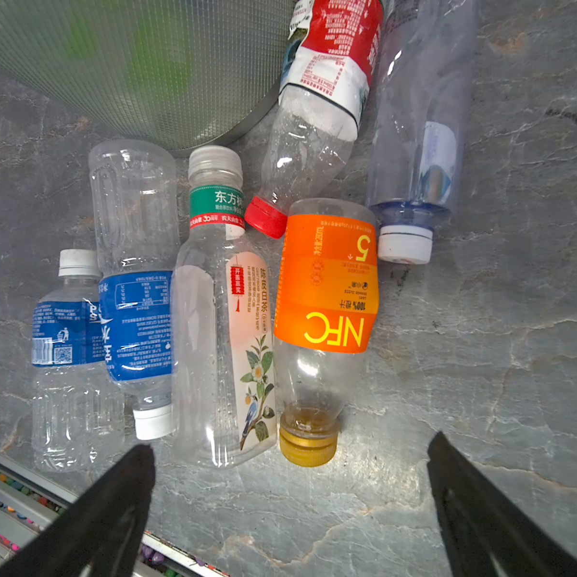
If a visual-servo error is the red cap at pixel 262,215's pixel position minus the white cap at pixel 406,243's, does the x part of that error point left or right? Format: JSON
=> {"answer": "left"}
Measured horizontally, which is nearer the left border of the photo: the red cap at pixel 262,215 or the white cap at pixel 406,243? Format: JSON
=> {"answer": "the red cap"}
